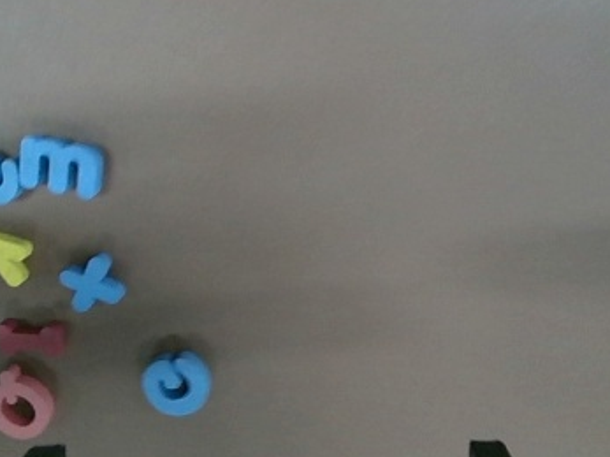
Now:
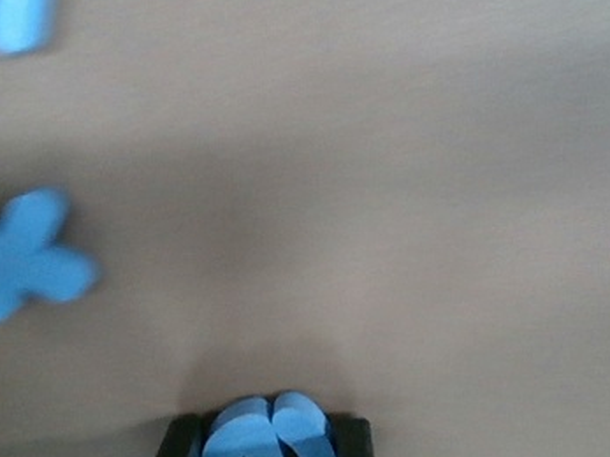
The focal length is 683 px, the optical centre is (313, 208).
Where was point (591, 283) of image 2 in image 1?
[352, 303]
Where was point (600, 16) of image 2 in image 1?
[348, 182]
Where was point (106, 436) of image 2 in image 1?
[132, 363]
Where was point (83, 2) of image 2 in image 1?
[117, 175]
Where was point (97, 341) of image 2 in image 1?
[127, 320]
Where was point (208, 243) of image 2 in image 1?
[174, 279]
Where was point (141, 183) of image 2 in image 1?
[144, 252]
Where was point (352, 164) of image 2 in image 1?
[236, 246]
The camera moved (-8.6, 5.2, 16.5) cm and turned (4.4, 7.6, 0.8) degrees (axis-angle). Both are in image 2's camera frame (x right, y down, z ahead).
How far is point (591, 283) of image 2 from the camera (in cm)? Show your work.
Same point in image 1: (352, 303)
Lens distortion: small
Corrected for the turn = (352, 303) rotated by (-4.4, -7.6, -0.8) degrees = (263, 357)
Disparity in x = 263 - 591 = -328 px
Pixels from centre = 263 - 313 = -50 px
Depth = (focal length · move right - pixels from centre · move ahead) / disparity = (683 · (-8.6) - (-50) · 16.5) / (-328) = (-5873.8 - (-825)) / (-328) = -5048.8 / (-328) = 15.4 cm
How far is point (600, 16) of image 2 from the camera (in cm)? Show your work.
Same point in image 1: (348, 182)
Lens distortion: small
Corrected for the turn = (348, 182) rotated by (-4.4, -7.6, -0.8) degrees = (257, 235)
Disparity in x = 257 - 600 = -343 px
Pixels from centre = 257 - 313 = -56 px
Depth = (focal length · move right - pixels from centre · move ahead) / disparity = (683 · (-8.6) - (-56) · 16.5) / (-343) = (-5873.8 - (-924)) / (-343) = -4949.8 / (-343) = 14.4 cm
